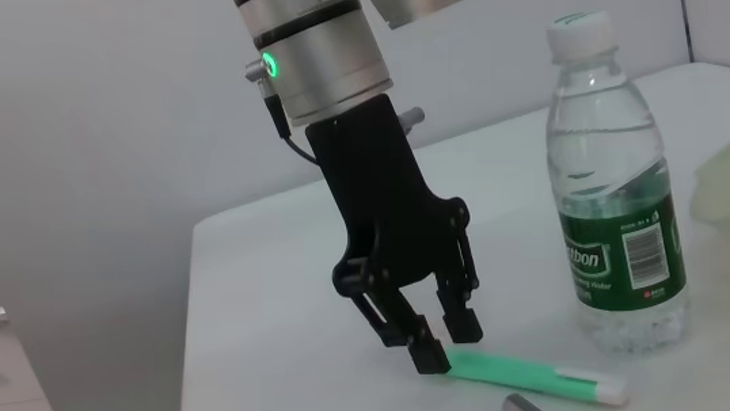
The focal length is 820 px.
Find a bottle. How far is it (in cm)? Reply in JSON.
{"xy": [615, 219], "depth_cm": 40.8}
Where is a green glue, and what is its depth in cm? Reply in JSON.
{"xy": [538, 377], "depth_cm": 42.5}
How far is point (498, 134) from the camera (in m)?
0.885
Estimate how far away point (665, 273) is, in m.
0.419
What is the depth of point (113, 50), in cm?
80.6
